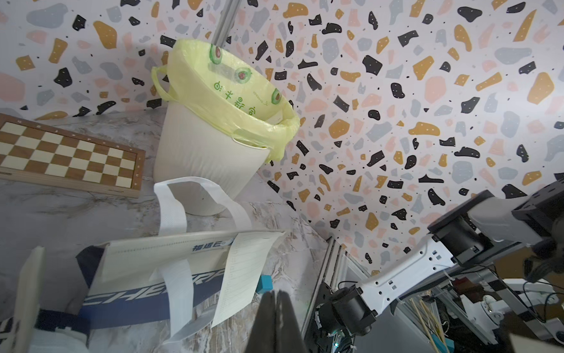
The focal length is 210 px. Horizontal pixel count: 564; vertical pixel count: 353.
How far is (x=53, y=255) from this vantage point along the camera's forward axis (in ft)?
1.086

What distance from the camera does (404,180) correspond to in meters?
0.665

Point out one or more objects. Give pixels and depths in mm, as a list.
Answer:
- navy-and-white bag (141, 264): 173 mm

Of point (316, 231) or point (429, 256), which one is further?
point (316, 231)

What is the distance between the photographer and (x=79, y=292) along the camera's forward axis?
32.2 cm

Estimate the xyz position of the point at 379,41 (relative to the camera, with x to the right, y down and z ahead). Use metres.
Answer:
(0.262, -0.338, 0.590)

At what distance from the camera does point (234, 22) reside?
0.699 m

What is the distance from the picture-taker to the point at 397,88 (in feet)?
1.990

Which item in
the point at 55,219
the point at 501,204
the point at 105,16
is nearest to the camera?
the point at 501,204

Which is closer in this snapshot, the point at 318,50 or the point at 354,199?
the point at 318,50

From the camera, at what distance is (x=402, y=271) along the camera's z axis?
44.2cm

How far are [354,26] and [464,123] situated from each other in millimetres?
377

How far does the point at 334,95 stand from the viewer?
0.666 m

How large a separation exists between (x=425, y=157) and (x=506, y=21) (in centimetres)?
31.4

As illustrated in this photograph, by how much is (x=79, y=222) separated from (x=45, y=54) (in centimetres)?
31.7

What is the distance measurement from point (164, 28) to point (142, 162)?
348 mm

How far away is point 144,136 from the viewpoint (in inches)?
23.51

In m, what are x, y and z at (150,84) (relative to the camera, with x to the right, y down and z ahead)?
(-0.403, -0.261, 0.652)
